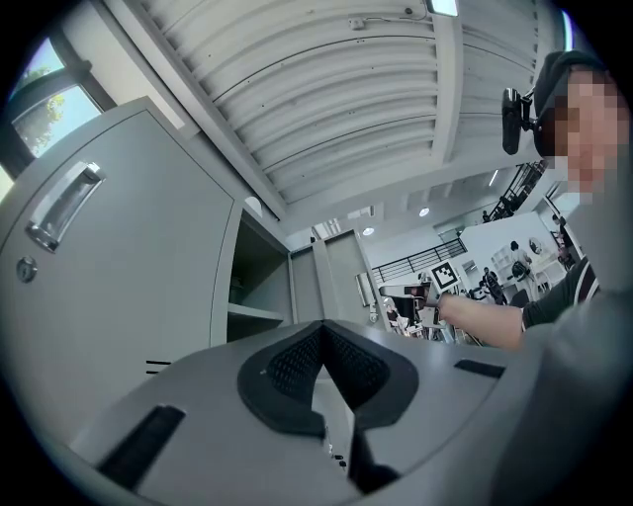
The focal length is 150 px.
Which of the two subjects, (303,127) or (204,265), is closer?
(204,265)

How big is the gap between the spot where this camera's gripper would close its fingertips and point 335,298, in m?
0.331

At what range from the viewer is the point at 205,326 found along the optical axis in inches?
6.59

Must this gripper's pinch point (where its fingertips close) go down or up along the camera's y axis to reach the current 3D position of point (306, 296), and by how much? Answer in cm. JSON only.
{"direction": "down", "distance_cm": 8.8}

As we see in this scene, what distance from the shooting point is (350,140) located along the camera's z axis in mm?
1148

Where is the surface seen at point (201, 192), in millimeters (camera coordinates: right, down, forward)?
(-212, -111, 224)

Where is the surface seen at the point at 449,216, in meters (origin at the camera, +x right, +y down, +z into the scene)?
(6.307, -1.699, 5.672)

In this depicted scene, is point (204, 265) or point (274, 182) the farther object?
point (274, 182)

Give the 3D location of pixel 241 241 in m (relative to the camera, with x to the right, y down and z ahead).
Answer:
(-0.226, -0.033, 0.423)

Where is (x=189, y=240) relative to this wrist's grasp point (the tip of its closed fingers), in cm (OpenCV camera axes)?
(-19.9, -7.1, 7.5)

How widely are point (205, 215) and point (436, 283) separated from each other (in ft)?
1.582

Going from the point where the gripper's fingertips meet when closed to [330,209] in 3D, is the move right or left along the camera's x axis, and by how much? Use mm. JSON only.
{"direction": "right", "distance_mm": 135}

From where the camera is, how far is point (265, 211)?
1.384 meters

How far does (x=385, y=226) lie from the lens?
21.307 feet

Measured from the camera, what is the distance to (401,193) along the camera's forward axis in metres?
1.410

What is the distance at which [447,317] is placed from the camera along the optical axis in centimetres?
26.4

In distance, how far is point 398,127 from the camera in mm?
1036

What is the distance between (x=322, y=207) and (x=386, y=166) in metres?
0.830

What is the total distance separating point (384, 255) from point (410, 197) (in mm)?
2794

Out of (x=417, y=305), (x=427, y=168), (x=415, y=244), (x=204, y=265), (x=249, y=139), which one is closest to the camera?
(x=204, y=265)

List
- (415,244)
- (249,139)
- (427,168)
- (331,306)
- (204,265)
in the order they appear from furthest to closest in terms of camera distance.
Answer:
(415,244)
(427,168)
(249,139)
(331,306)
(204,265)

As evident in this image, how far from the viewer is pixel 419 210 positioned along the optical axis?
5.769 meters

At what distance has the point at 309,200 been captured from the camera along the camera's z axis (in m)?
1.595

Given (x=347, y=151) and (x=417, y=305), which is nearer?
(x=417, y=305)

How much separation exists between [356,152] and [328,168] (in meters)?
0.308

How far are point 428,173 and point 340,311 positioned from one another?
1.650 m

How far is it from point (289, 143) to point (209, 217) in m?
1.228
